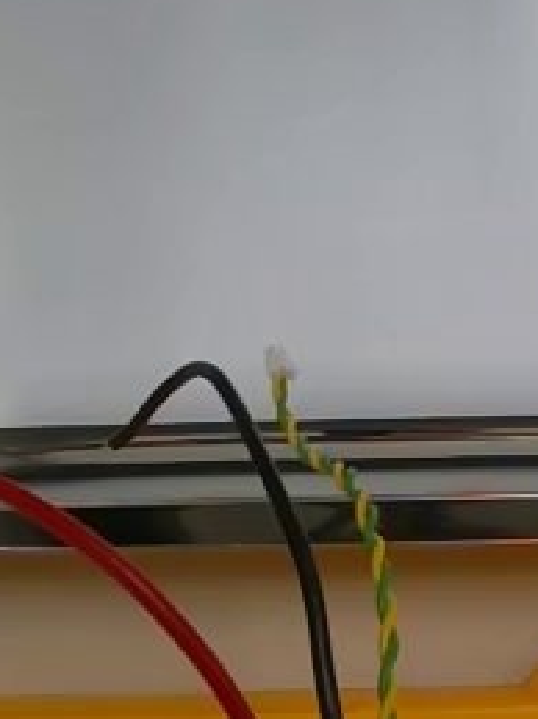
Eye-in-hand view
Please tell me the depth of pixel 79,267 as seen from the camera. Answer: 11.2 inches.
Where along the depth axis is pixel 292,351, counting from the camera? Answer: 11.0 inches.
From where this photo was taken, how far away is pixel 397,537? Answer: 9.7 inches.
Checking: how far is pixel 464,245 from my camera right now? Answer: 10.7 inches.
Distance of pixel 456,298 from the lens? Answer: 10.8 inches.
